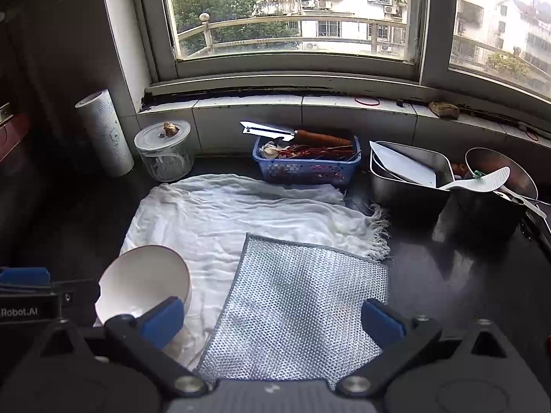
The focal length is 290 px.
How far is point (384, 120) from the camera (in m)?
0.436
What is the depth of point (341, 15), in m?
0.414
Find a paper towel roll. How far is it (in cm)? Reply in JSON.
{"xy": [97, 112], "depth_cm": 41.9}
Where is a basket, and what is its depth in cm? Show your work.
Location: (287, 171)
Opposite edges: (256, 161), (360, 161)
Apparent size = 360 - 256 = 104 px
Real size ≈ 15.5 cm
Distance from the camera = focal length · real size / apparent size = 290 · 15.5 / 104 = 43.2 cm
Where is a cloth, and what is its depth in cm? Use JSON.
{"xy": [204, 216], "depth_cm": 42.3}
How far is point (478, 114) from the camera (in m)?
0.416
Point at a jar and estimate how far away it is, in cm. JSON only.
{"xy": [168, 158], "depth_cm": 45.0}
